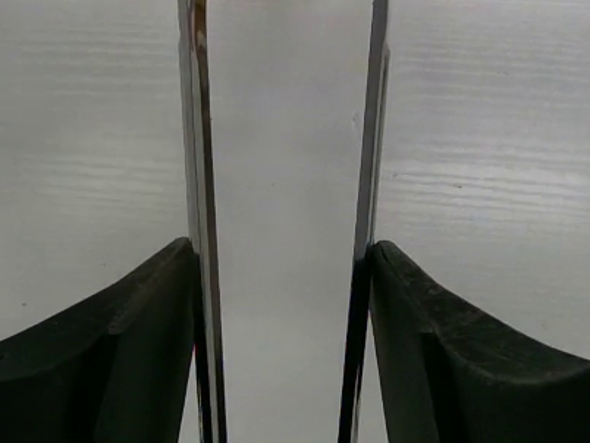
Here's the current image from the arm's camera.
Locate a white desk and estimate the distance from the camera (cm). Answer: 25,192, 23.8 cm
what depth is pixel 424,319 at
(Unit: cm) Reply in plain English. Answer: The depth is 9.1 cm.
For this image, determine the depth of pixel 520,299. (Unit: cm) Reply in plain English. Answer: I'd estimate 26.7 cm.
